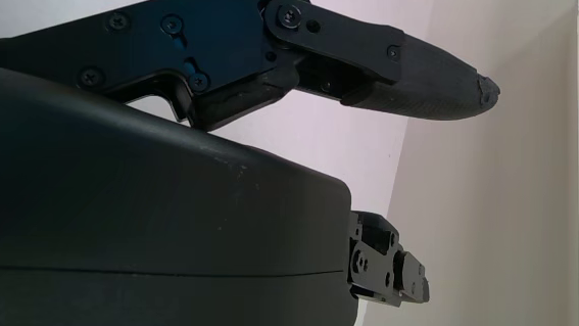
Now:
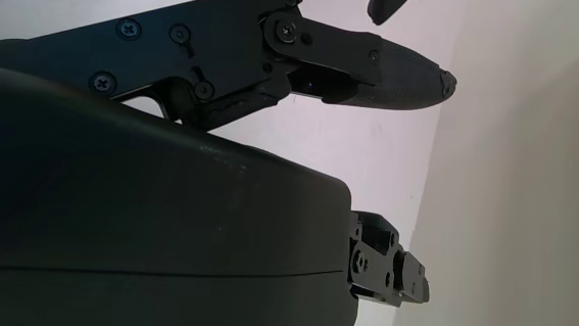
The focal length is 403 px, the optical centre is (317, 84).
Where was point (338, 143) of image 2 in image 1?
[316, 104]
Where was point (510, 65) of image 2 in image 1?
[486, 30]
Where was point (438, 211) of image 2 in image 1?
[417, 172]
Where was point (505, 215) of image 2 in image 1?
[481, 174]
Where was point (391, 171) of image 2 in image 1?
[370, 132]
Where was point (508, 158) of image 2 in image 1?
[483, 120]
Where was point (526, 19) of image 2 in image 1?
out of view
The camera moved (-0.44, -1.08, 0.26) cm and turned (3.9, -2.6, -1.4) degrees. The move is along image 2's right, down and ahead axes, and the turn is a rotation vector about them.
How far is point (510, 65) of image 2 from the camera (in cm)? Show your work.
In image 1: (486, 30)
Lens distortion: small
Without the rotation = (486, 30) rotated by (-3.9, 2.6, 1.4) degrees = (508, 61)
Parallax in y = 61 − 65 = -4 px, too small to triangulate
Depth ≈ 91.4 cm
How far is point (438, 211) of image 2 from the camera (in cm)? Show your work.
In image 1: (417, 172)
Lens distortion: small
Without the rotation = (417, 172) rotated by (-3.9, 2.6, 1.4) degrees = (436, 205)
Parallax in y = 205 − 211 = -6 px, too small to triangulate
Depth ≈ 80.5 cm
